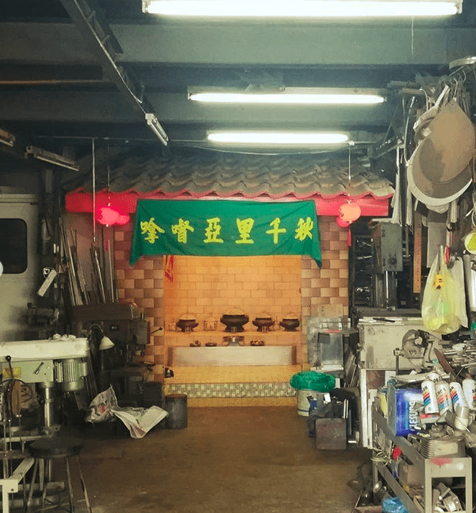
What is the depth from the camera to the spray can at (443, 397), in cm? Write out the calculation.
Edge pixels: (439, 380), (445, 413)
Actual span across the line of sight ≈ 27.6 cm
Span in the image = √((445 - 439)² + (413 - 380)²) = 34 px
Focal length ≈ 620 px
Depth = focal length · actual span / span in the image = 620 · 27.6 / 34 = 503.3 cm
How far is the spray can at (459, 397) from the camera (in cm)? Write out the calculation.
Edge pixels: (454, 381), (461, 406)
Actual span across the line of sight ≈ 21.6 cm
Span in the image = √((461 - 454)² + (406 - 381)²) = 26 px
Depth = focal length · actual span / span in the image = 620 · 21.6 / 26 = 515.1 cm
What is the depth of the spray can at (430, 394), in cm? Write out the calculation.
Edge pixels: (426, 379), (432, 413)
Actual span across the line of sight ≈ 29.4 cm
Span in the image = √((432 - 426)² + (413 - 379)²) = 35 px
Depth = focal length · actual span / span in the image = 620 · 29.4 / 35 = 520.8 cm
